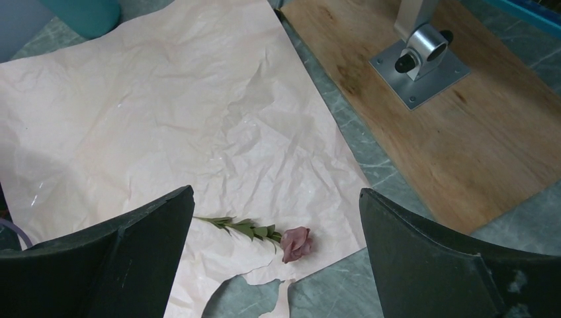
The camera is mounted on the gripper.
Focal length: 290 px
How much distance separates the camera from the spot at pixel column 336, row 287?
I'd say 37.3 cm.
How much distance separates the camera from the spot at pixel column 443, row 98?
I'd say 39.6 cm.
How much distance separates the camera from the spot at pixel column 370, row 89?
I'd say 42.0 cm.
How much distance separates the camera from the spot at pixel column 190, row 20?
I'd say 52.1 cm.
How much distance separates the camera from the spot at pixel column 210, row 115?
I'd say 46.6 cm.
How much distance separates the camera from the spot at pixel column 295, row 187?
I'd say 41.5 cm.
